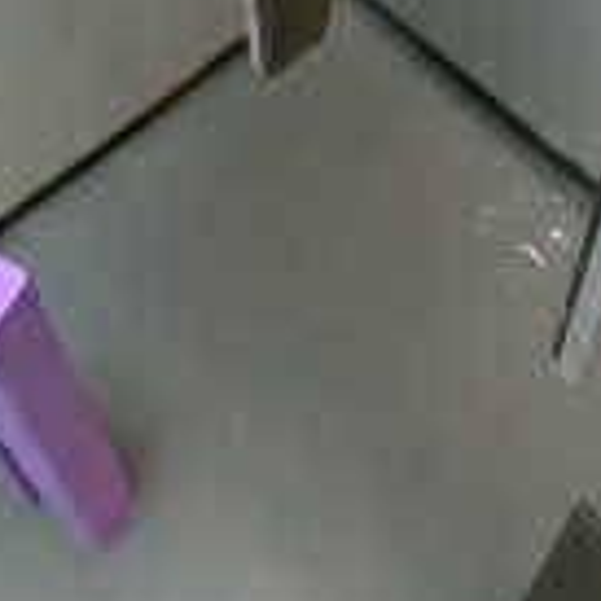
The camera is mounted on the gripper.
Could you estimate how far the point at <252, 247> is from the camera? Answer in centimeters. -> 31.5 centimeters
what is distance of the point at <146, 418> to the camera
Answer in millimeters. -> 280 millimeters
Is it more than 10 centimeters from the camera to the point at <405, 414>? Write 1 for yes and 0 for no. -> 1
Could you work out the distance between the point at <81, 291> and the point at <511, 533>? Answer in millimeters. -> 197 millimeters
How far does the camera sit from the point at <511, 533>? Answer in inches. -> 9.6 inches
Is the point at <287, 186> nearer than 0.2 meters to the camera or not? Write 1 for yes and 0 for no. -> 0
